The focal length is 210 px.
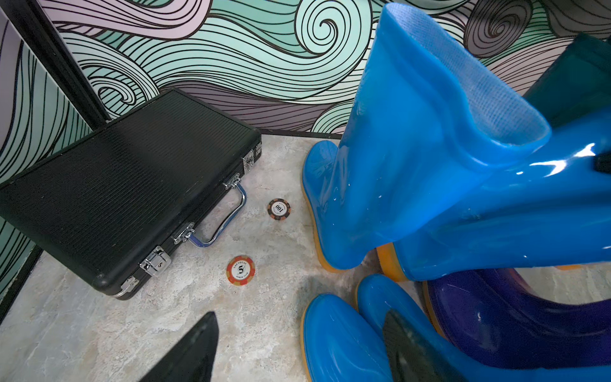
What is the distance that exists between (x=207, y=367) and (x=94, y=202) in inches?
11.62

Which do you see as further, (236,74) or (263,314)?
(236,74)

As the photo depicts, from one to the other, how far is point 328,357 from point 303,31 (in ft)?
1.503

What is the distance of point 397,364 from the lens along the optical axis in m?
0.082

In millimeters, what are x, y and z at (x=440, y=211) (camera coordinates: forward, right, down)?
(156, 101, 11)

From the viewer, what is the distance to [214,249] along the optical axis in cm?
32.1

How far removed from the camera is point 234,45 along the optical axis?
0.381 metres

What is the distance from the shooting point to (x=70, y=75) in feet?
1.187

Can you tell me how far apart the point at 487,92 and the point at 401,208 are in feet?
0.287

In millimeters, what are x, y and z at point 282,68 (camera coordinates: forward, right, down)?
(419, -38, -232)

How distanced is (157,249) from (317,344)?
21.8cm

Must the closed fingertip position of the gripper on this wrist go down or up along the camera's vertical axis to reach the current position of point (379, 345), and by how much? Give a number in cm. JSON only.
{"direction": "down", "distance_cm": 10.9}

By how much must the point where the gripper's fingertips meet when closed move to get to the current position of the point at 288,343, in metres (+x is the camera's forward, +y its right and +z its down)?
(0.177, -0.017, 0.125)

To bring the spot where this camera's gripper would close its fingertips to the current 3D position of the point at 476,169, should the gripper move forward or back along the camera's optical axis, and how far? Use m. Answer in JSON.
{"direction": "forward", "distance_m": 0.023}

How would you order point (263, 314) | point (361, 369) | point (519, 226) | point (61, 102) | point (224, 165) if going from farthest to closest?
point (61, 102), point (224, 165), point (263, 314), point (361, 369), point (519, 226)

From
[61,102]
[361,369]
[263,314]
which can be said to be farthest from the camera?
[61,102]

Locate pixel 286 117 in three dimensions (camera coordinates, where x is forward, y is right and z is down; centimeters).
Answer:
(49.9, -3.6, -16.9)

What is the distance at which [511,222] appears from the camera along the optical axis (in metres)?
0.177

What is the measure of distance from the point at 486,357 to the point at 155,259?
413mm

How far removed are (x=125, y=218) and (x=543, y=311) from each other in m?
0.523

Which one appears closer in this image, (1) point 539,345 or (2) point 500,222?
(2) point 500,222

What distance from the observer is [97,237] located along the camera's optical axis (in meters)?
0.247

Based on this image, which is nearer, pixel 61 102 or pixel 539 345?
pixel 539 345

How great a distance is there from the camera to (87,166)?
0.963 ft

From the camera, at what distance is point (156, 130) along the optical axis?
34.7cm

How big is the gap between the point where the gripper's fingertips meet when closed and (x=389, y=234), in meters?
0.128

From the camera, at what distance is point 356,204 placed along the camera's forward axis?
22.9 centimetres
